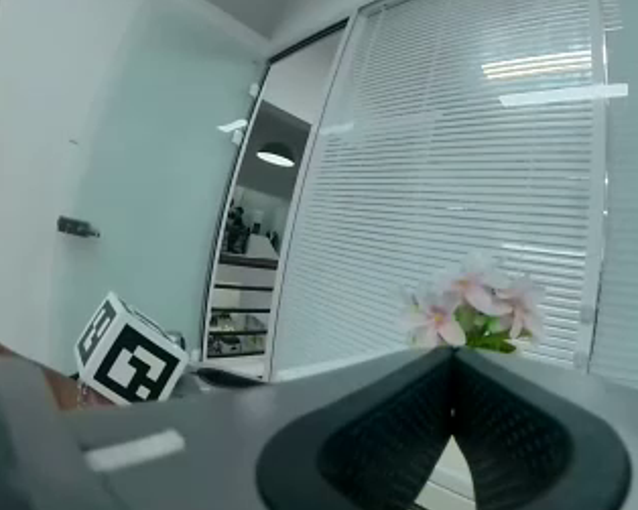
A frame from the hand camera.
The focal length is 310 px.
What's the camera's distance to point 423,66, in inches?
around 35.5 in
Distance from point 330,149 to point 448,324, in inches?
around 42.8 in
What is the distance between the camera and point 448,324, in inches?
around 10.1 in
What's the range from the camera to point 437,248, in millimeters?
around 783 mm
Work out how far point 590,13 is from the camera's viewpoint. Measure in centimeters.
around 42.1 cm
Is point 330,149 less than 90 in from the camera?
yep
